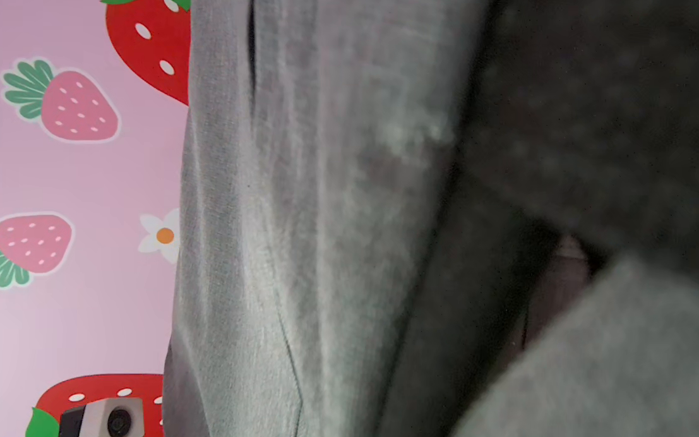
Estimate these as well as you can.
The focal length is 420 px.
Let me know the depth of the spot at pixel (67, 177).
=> Close to 47.5 centimetres.
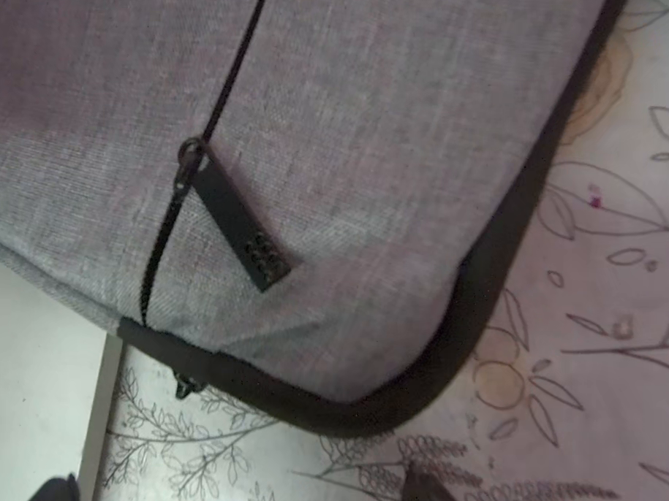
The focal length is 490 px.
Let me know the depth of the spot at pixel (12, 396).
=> Close to 15.3 centimetres.
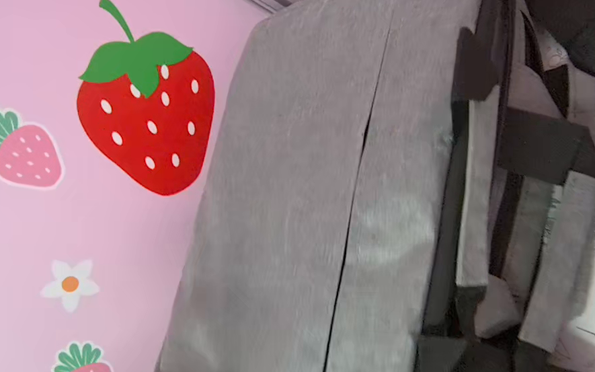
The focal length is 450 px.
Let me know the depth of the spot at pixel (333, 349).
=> Close to 27.8 centimetres.
